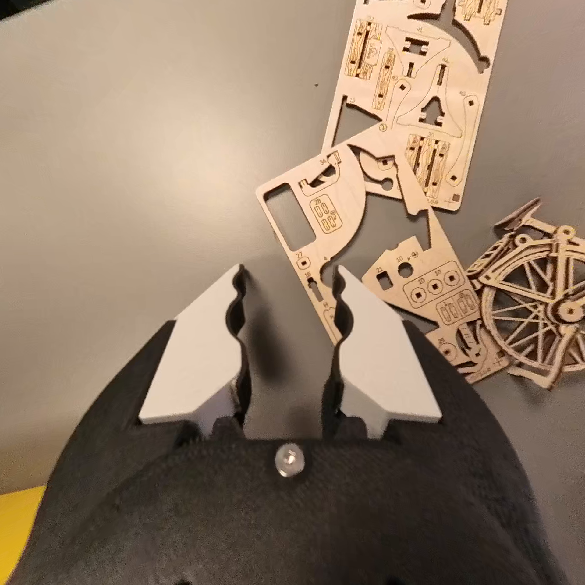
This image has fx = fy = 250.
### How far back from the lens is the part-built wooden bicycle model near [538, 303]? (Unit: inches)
The camera is 5.4in from the part-built wooden bicycle model near [538, 303].

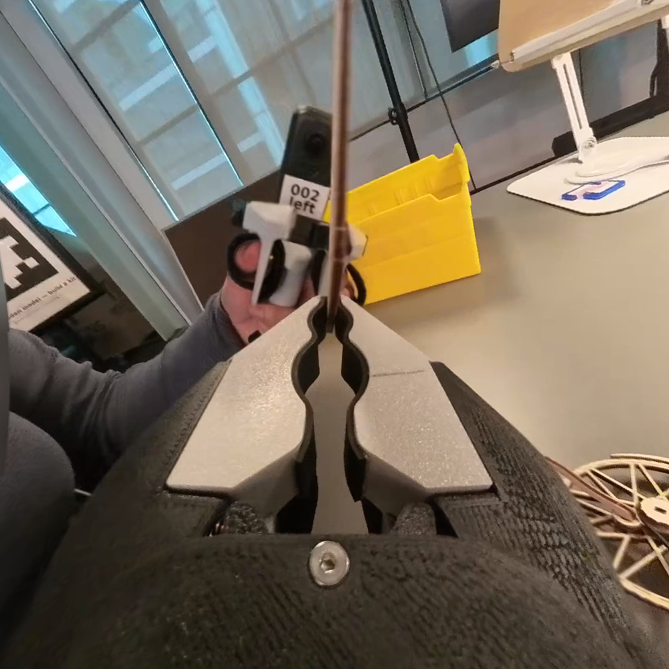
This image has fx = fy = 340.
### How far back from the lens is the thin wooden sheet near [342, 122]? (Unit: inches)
The camera is 4.5in from the thin wooden sheet near [342, 122].

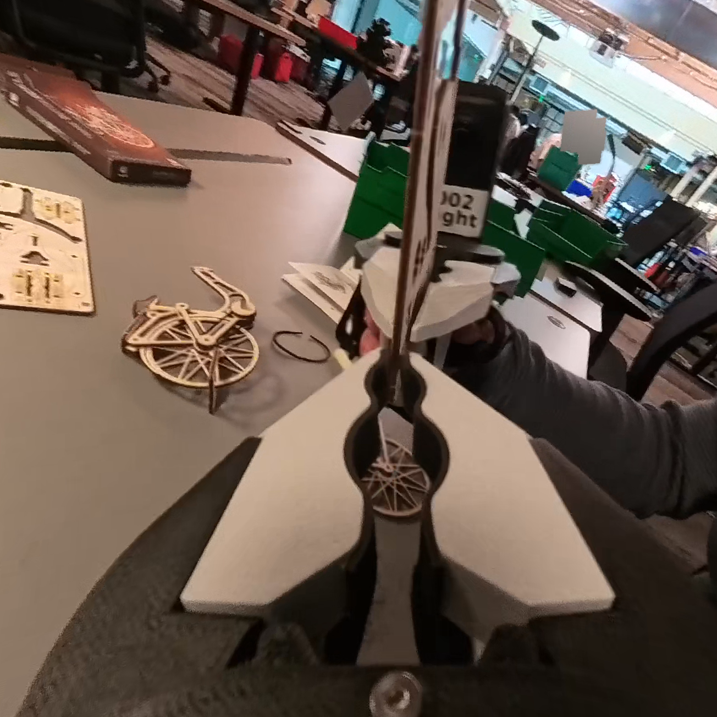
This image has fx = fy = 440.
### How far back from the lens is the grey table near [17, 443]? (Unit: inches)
The camera is 8.7in from the grey table near [17, 443].

